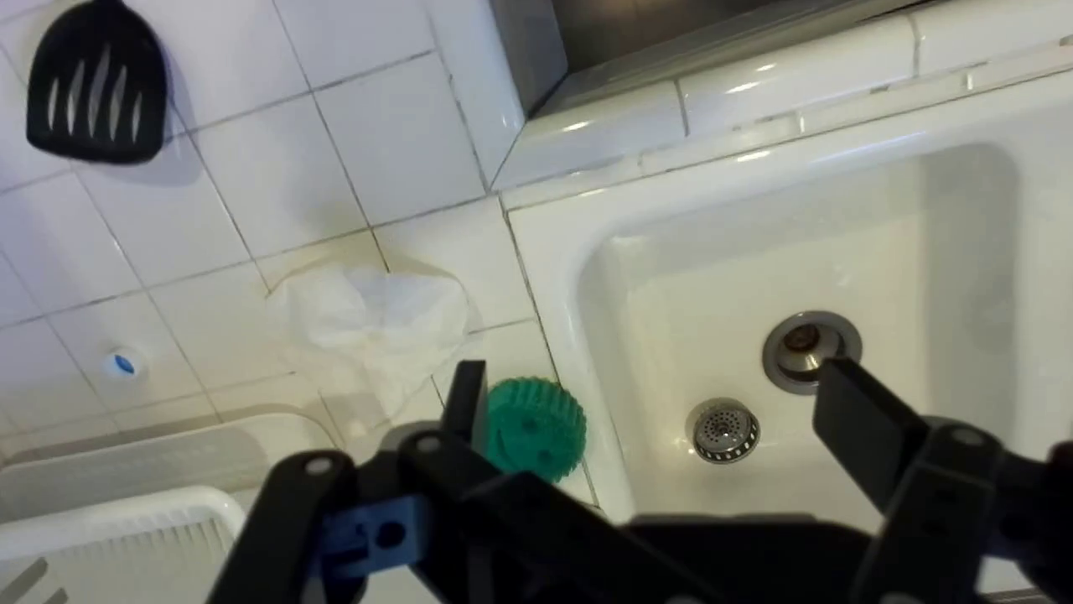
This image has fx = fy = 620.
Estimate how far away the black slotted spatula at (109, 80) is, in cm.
42.5
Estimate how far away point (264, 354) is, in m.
0.559
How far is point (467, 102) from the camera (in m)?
0.452
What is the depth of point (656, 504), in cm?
78.1
